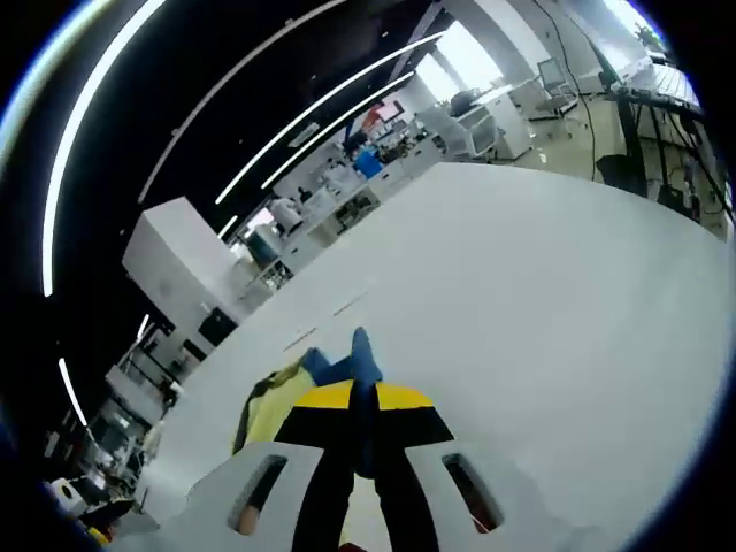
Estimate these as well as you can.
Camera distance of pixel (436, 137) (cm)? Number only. 201.6
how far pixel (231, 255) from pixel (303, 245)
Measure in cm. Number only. 161.6
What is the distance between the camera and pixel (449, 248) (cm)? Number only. 42.1
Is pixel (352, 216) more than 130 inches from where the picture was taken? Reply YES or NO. YES.
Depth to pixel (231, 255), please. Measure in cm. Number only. 329.6
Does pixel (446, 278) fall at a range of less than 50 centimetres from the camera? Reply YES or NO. YES.
